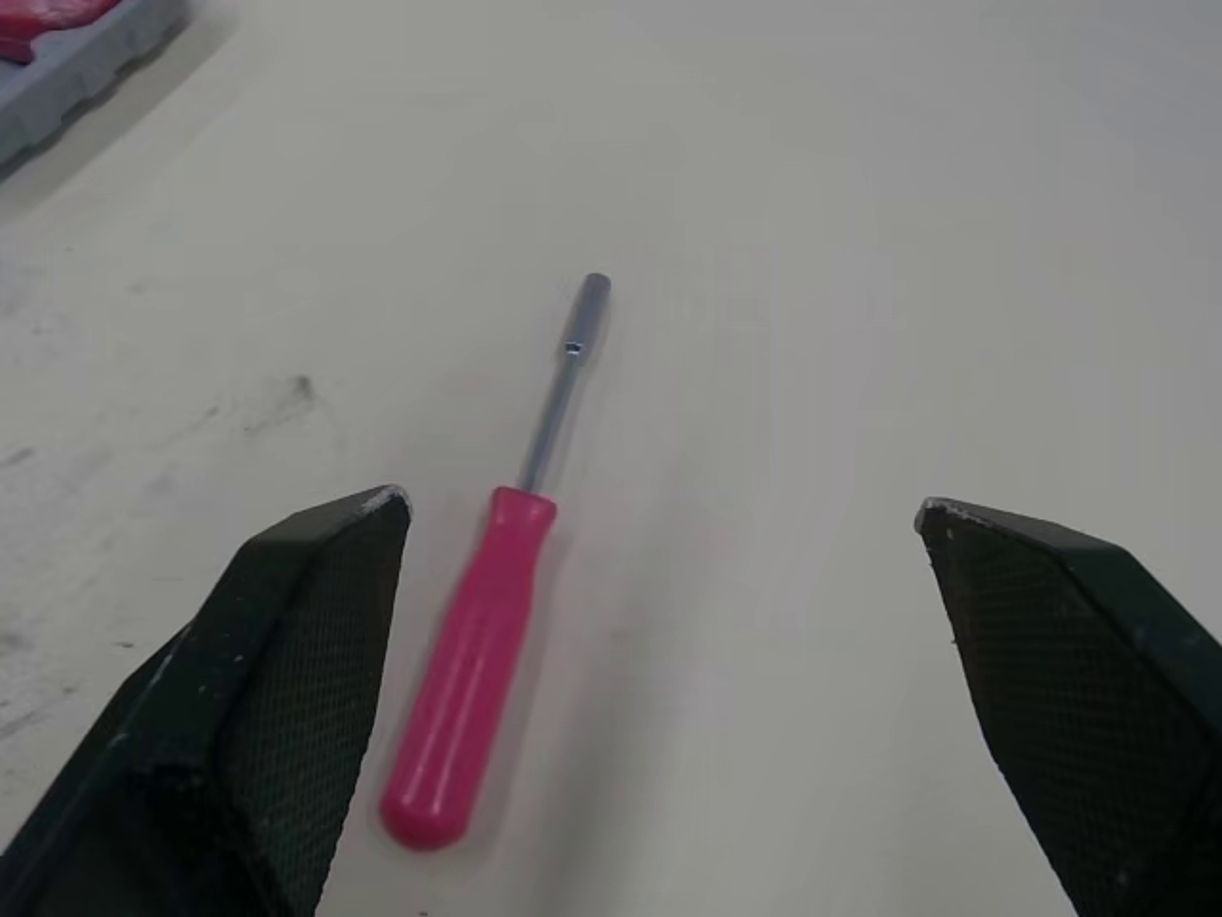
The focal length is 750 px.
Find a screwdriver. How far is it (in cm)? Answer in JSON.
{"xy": [430, 793], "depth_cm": 15.6}
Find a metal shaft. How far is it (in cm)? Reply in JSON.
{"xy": [592, 297], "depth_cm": 23.7}
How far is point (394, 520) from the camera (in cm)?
9.6
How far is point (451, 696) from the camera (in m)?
0.164
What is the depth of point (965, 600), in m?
0.091
